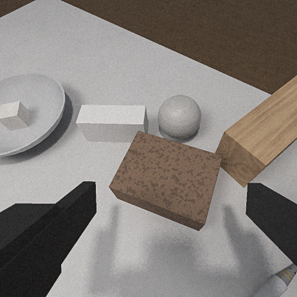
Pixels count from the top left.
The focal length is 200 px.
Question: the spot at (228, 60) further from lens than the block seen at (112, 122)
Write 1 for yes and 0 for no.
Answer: 1

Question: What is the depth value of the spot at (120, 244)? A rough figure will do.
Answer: I'd say 218 mm.

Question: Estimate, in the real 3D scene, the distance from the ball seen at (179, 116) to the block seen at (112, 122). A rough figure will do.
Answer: That's roughly 82 mm.

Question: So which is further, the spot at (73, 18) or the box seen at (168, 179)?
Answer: It's the spot at (73, 18).

